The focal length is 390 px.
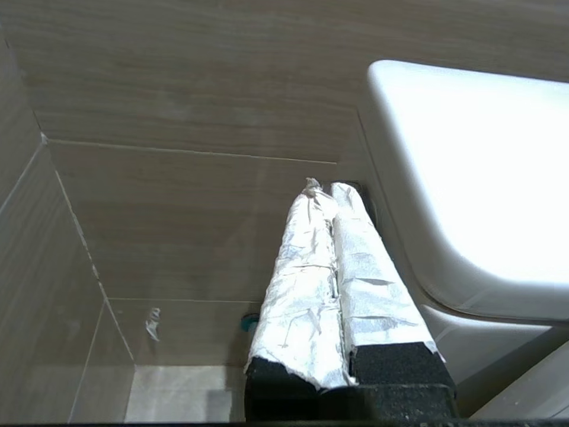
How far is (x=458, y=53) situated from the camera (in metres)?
0.366

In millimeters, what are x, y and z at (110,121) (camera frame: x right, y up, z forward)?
(-171, 90, 378)

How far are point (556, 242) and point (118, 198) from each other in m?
0.432

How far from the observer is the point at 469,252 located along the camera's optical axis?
152 mm

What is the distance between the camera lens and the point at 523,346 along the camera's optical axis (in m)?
0.189

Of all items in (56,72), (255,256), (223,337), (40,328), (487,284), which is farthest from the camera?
(223,337)

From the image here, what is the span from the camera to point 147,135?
396 millimetres

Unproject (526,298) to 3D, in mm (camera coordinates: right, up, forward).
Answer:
(103, -36, 160)

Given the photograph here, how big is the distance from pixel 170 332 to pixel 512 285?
683 millimetres

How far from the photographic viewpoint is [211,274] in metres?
0.605

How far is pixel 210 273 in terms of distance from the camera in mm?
602

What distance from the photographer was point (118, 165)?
42.0 centimetres

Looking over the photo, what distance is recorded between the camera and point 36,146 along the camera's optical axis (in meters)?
0.402

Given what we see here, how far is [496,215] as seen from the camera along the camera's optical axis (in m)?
0.171

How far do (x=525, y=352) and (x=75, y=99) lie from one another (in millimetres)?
399

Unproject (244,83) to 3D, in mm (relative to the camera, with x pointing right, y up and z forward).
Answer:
(-38, 122, 365)

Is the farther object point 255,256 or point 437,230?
point 255,256

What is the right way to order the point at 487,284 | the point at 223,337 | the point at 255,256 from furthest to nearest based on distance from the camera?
the point at 223,337 > the point at 255,256 > the point at 487,284

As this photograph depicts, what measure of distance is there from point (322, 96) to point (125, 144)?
0.683 ft

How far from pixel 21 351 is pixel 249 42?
385mm

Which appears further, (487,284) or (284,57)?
(284,57)

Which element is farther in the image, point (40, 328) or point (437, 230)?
point (40, 328)

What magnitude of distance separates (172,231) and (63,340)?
0.199 m
